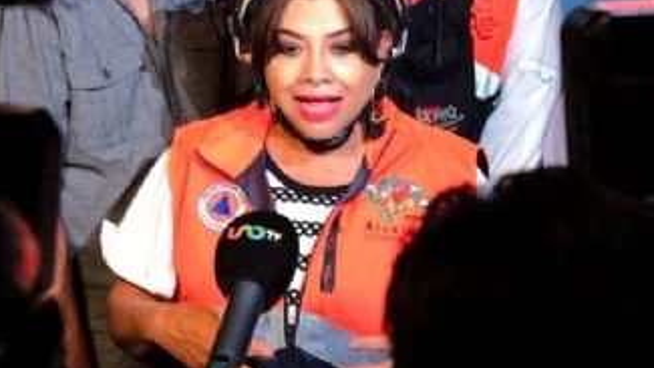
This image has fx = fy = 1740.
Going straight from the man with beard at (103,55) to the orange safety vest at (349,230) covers fifty-seven centimetres.
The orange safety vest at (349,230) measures thirty-eight centimetres across.
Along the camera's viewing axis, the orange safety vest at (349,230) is two hundred twelve centimetres out.
